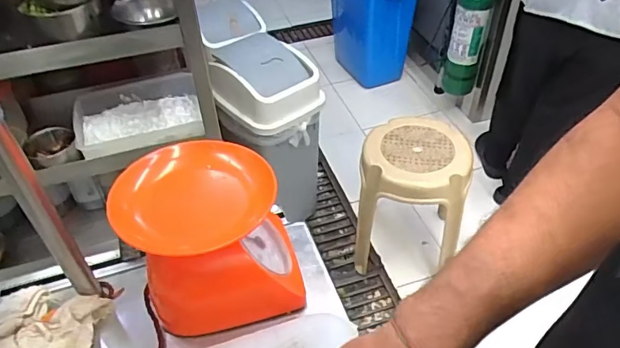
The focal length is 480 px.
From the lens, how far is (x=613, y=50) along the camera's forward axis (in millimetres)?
1240

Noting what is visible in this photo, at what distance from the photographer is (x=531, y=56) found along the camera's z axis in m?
1.449

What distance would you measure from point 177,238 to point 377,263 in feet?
4.157

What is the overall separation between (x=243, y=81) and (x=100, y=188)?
558 millimetres

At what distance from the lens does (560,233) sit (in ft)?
1.118

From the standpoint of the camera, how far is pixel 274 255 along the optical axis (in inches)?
22.69

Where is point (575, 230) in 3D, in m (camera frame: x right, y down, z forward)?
(0.187, 0.040, 0.340)

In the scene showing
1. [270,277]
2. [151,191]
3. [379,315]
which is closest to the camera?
[151,191]

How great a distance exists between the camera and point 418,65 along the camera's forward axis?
2248 millimetres

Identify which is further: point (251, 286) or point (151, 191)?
point (251, 286)

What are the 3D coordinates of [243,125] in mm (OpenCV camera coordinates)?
(-195, -144, 1427)

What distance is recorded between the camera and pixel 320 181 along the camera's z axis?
6.451 ft

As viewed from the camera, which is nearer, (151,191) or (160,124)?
(151,191)

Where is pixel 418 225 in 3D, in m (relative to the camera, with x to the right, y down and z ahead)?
(0.386, 0.181, 1.709)

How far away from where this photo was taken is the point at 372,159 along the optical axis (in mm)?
1379

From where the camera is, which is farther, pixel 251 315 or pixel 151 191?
pixel 251 315

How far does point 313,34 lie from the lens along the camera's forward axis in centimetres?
274.0

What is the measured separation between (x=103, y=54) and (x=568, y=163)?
995mm

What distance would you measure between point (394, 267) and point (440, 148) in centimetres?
45.5

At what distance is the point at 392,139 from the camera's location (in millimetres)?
1438

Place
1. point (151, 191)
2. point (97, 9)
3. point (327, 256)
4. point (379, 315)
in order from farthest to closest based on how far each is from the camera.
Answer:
point (327, 256) → point (379, 315) → point (97, 9) → point (151, 191)

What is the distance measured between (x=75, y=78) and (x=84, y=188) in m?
0.337

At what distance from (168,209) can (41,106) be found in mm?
1173
